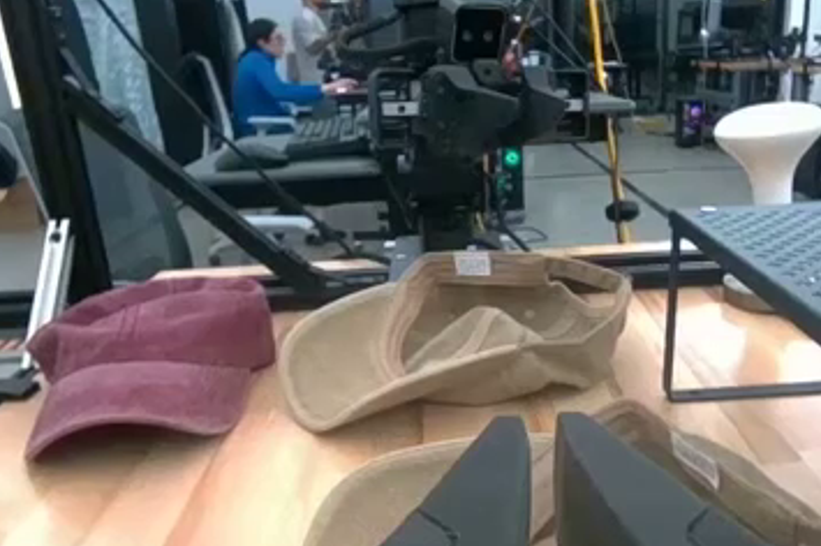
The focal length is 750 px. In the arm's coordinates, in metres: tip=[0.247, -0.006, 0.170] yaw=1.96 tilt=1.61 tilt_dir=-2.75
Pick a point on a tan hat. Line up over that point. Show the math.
Tan hat: pixel (378, 496)
Spot straight below the gripper: below the picture
Gap right in the picture ≈ -0.065 m
Gap up in the picture ≈ 0.228 m
Picture right, in the arm's axes = (cos(yaw), sin(yaw)) = (cos(1.96), sin(1.96)) = (-0.379, 0.925)
Picture up, in the arm's axes = (-sin(yaw), cos(yaw)) = (-0.925, -0.379)
Move = gap right × picture right + gap up × picture up = -0.065 × (-0.379, 0.925) + 0.228 × (-0.925, -0.379) = (-0.186, -0.147) m
Target = tip + move = (0.247, -0.006) + (-0.186, -0.147) = (0.061, -0.153) m
Distance to move = √((-0.186)² + (-0.147)²) = 0.237 m
Lined up already (within 0.02 m)? 0.237 ≥ 0.02, so no
